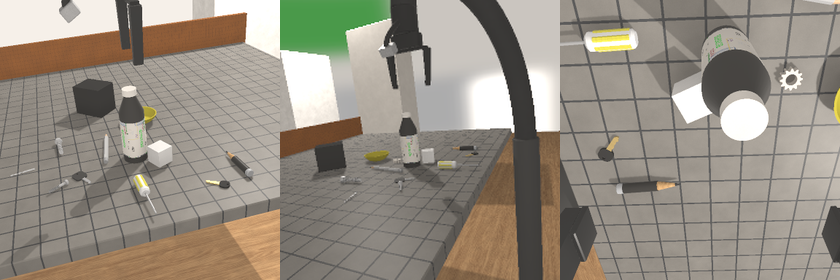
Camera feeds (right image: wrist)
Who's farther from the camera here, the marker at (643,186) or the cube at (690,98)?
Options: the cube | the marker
the marker
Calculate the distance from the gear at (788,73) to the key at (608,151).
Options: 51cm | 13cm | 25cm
25cm
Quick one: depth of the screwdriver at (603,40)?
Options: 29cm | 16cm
29cm
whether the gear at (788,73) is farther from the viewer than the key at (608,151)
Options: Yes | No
No
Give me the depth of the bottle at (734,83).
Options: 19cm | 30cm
19cm
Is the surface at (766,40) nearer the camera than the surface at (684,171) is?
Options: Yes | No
Yes
